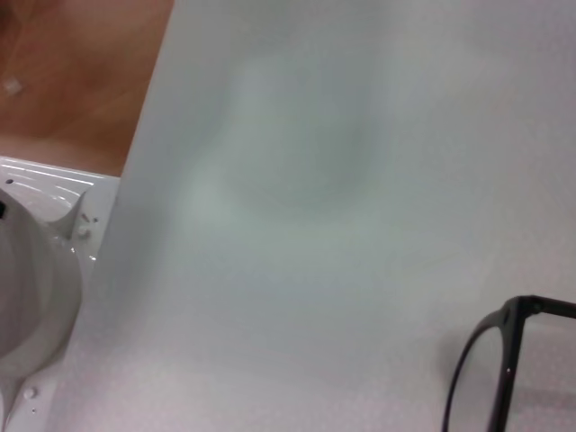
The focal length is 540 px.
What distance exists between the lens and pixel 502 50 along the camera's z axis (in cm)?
25.7

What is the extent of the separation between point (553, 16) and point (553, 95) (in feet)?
0.138

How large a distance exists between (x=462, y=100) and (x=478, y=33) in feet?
0.109

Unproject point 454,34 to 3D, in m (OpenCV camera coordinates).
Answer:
(0.077, -0.088, 0.264)

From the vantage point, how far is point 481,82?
0.252 metres

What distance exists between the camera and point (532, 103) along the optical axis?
0.821 ft

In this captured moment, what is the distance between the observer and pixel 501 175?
241mm

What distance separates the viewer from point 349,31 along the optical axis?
265mm

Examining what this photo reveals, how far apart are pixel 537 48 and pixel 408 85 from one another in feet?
0.206

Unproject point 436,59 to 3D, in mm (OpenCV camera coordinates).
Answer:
(67, -75, 261)

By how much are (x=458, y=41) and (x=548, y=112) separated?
5.3 cm

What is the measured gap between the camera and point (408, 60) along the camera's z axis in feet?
0.855

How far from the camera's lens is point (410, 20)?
10.47 inches

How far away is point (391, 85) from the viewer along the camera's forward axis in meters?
0.258

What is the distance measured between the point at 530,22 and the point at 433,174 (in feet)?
0.293

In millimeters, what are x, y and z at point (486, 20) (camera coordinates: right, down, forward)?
(91, -94, 261)

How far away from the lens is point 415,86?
0.257 m
